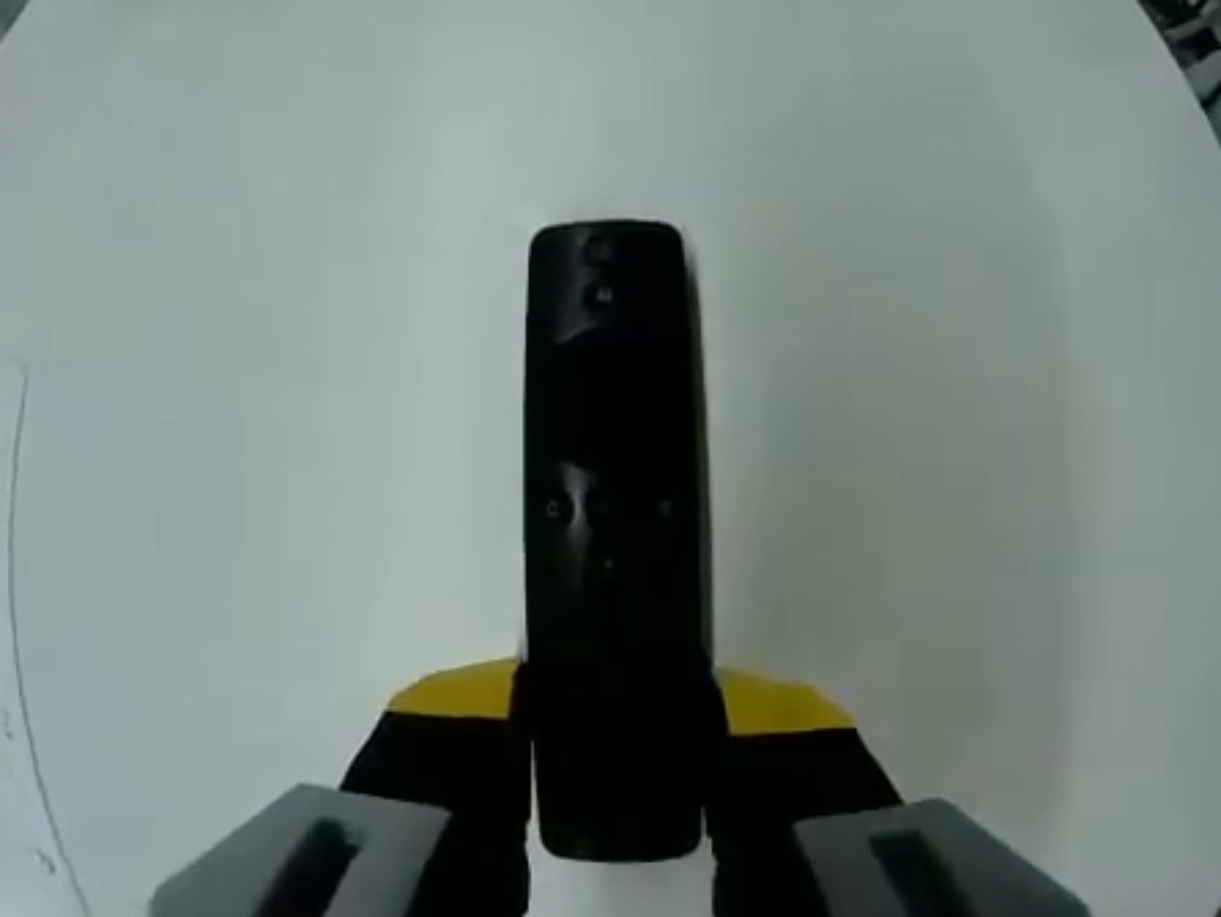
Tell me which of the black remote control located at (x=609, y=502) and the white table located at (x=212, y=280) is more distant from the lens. the white table
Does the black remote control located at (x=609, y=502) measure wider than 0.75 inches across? yes
